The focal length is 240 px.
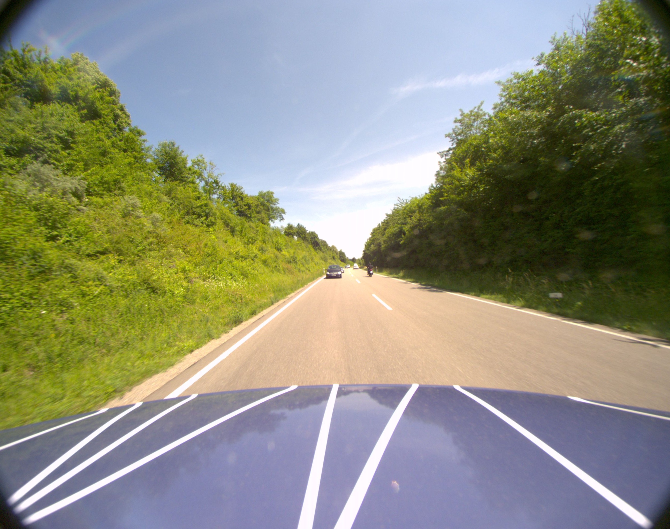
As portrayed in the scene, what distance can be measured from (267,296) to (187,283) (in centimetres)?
425

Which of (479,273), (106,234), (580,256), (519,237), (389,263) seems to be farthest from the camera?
(389,263)

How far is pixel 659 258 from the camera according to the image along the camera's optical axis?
25.5ft

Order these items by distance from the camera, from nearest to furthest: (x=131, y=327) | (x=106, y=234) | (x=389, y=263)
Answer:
1. (x=131, y=327)
2. (x=106, y=234)
3. (x=389, y=263)

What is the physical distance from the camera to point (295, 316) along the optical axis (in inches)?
307

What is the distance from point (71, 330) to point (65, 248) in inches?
201

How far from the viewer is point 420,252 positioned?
29750 millimetres

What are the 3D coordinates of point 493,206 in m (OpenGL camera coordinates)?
(9.96, 3.85, -14.87)

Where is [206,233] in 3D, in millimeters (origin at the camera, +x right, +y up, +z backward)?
(-12208, 3121, -22055)

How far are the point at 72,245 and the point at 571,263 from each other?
22692 millimetres

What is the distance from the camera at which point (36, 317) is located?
17.7ft

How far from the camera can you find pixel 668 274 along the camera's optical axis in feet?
24.9

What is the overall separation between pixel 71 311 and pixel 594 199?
58.5 feet

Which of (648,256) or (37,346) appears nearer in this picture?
(37,346)

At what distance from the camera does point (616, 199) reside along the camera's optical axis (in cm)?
862

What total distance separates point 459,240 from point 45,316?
884 inches

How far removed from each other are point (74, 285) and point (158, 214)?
11.8 metres

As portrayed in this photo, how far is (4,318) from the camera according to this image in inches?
195

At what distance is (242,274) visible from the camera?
17.8m

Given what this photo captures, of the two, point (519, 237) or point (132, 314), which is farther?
point (519, 237)

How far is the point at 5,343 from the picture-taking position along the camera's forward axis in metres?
4.69

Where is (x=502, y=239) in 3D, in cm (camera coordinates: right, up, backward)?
(1032, 172, -1459)

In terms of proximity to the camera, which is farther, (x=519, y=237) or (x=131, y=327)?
(x=519, y=237)
